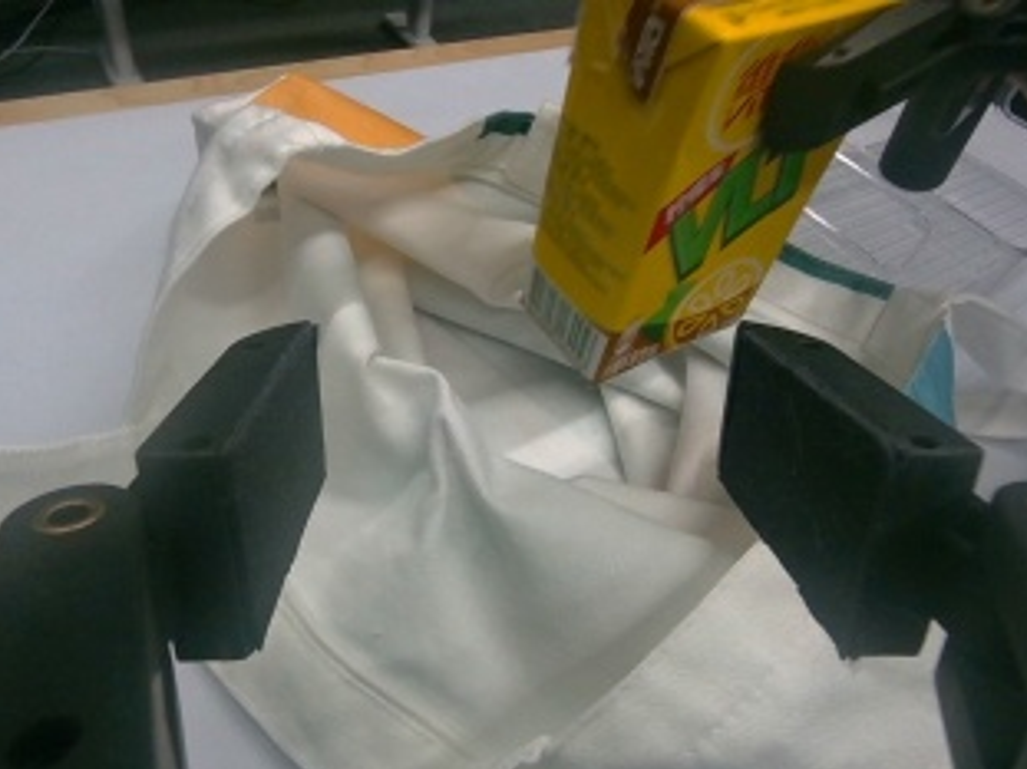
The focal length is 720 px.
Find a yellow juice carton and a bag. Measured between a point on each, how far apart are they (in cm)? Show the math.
Yellow juice carton: pixel (675, 202), depth ≈ 16.9 cm
Bag: pixel (543, 632), depth ≈ 19.6 cm
Gap across the image ≈ 11.4 cm
Depth gap = 19.6 - 16.9 = 2.7 cm
Total distance = sqrt(gap across the image^2 + depth gap^2) = sqrt(11.4^2 + 2.7^2) = 11.7 cm
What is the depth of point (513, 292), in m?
0.286
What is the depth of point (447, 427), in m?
0.207
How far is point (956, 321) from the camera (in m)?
0.262
